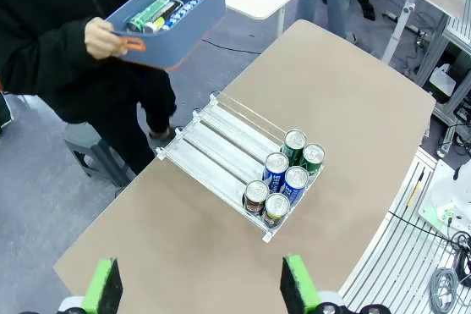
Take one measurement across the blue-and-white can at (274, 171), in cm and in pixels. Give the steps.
Actual span ≈ 4.6 cm
Endpoints: (264, 168), (284, 175)
Span in pixels = √((284 − 264)² + (175 − 168)²) = 21 px
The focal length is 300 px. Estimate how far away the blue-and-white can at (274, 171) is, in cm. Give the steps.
Distance from the camera = focal length × actual span / span in pixels = 300 × 4.6 / 21 = 65.7 cm
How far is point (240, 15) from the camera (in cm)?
237.3
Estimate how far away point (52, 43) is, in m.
0.586
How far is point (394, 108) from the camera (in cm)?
82.6
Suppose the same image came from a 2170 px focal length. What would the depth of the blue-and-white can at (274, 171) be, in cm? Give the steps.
Distance from the camera = focal length × actual span / span in pixels = 2170 × 4.6 / 21 = 475.3 cm
